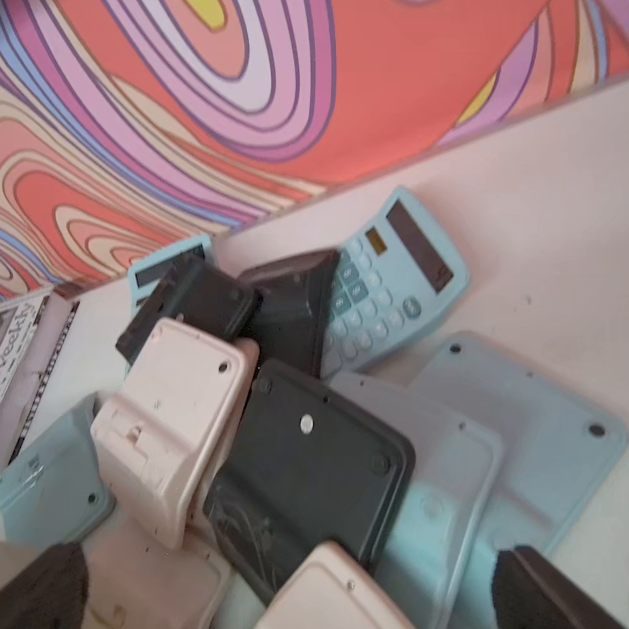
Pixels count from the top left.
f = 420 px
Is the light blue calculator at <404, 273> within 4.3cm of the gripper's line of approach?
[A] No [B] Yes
[A] No
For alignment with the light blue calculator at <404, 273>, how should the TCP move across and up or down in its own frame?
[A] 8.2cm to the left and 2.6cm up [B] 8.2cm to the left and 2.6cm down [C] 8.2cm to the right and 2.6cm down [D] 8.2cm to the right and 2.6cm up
[C] 8.2cm to the right and 2.6cm down
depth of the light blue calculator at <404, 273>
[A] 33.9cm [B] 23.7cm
[A] 33.9cm
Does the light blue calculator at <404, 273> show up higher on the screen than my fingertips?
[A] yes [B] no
[A] yes
